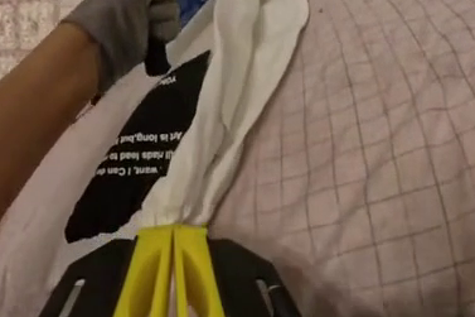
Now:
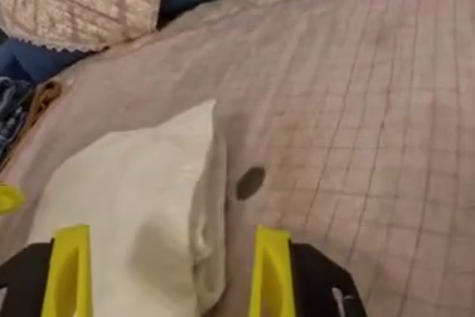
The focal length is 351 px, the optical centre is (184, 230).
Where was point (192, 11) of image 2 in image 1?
[114, 84]
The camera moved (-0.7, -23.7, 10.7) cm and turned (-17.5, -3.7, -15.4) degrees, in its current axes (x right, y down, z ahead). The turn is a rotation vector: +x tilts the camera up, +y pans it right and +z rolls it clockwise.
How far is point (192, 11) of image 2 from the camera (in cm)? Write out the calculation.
In image 1: (114, 84)
Lens distortion: too large to triangulate
Estimated depth: about 64.8 cm
